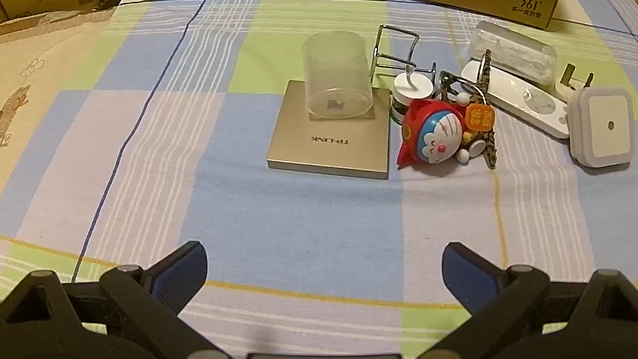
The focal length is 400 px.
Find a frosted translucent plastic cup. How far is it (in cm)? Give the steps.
Position in the image: (337, 78)
Opposite edges: (304, 77), (369, 72)
Size in the image = √((369 - 304)² + (77 - 72)²) = 65 px
Actual size ≈ 5.2 cm
Depth = focal length · actual size / size in the image = 400 · 5.2 / 65 = 32.0 cm
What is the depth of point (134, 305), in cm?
7.6
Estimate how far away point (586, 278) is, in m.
0.225
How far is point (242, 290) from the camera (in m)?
0.230
